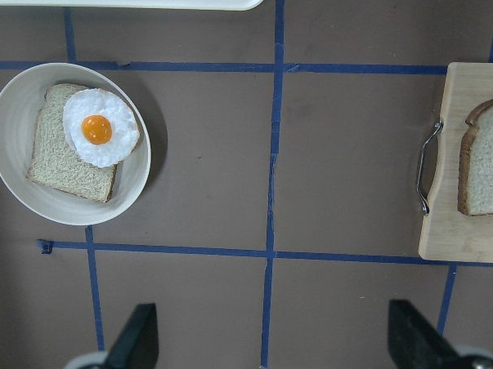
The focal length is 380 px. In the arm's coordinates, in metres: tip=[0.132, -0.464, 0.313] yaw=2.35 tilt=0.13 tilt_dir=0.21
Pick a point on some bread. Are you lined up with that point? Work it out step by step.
Bread: at (481, 146)
Going straight down, the gripper lands at: (269, 164)
Gap right in the image ≈ 0.231 m
Gap up in the image ≈ 0.023 m
Image right, in the arm's axes = (cos(yaw), sin(yaw)) = (cos(2.35), sin(2.35)) = (-0.703, 0.711)
Image up, in the arm's axes = (-sin(yaw), cos(yaw)) = (-0.711, -0.703)
Move = gap right · image right + gap up · image up = 0.231 · (-0.703, 0.711) + 0.023 · (-0.711, -0.703) = (-0.179, 0.148) m
Goal = tip + move = (0.132, -0.464) + (-0.179, 0.148) = (-0.047, -0.316) m
Length of the move = √((-0.179)² + 0.148²) = 0.232 m
Lined up (within 0.02 m)? 0.232 ≥ 0.02, so no
